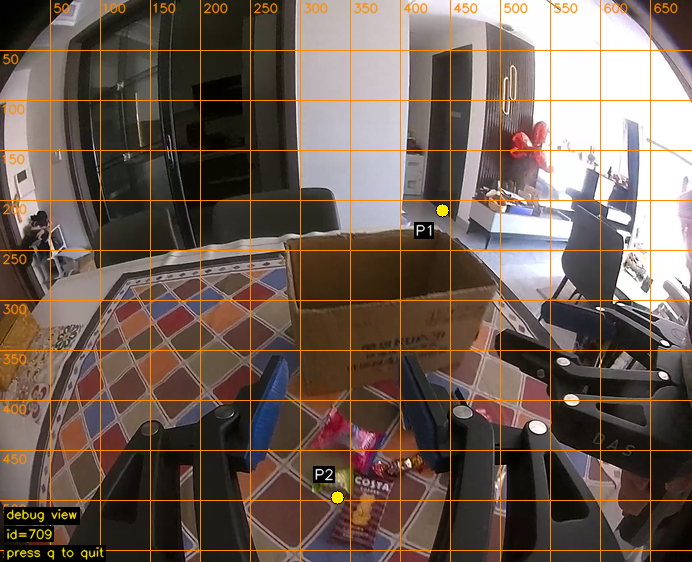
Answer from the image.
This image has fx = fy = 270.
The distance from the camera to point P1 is 304.5 centimeters.
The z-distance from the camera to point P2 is 22.0 centimeters.
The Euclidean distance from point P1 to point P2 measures 333.4 centimeters.
